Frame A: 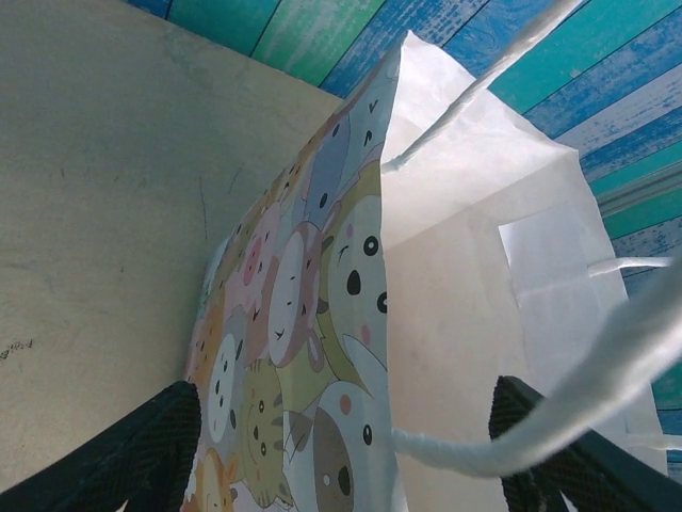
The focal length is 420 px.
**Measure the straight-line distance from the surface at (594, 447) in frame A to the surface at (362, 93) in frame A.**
13.7 centimeters.

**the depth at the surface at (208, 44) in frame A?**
44.0 centimeters.

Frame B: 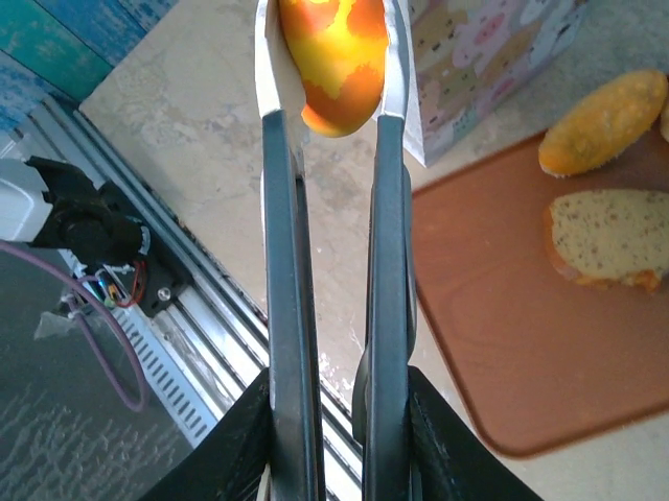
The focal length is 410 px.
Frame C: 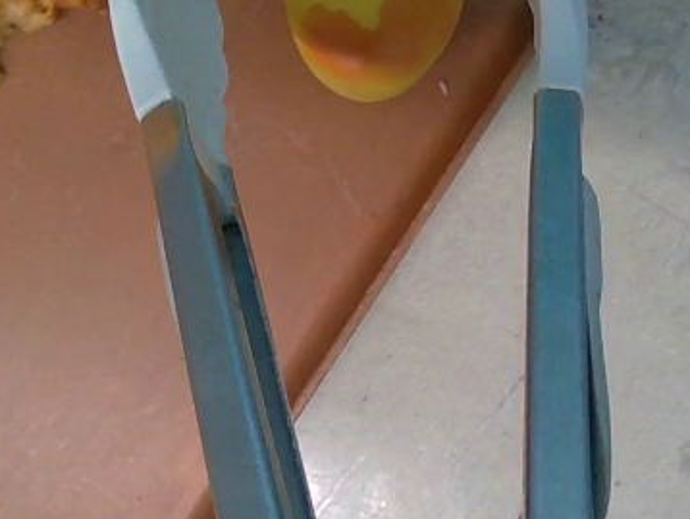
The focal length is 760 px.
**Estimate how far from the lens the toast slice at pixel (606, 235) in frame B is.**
35.8 centimeters.

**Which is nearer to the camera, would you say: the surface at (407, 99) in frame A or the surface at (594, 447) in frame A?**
The surface at (594, 447) in frame A.

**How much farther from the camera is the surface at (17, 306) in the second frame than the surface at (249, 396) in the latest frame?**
45.6 centimeters.

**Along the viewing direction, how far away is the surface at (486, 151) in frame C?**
20.9 centimeters.

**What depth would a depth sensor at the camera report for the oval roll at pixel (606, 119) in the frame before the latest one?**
35.3 centimeters.

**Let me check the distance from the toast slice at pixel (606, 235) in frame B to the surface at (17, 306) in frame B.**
69.6 centimeters.

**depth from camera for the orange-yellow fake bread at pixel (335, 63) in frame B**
14.4 centimeters.

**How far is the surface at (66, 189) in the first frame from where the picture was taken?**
31.6 centimeters.

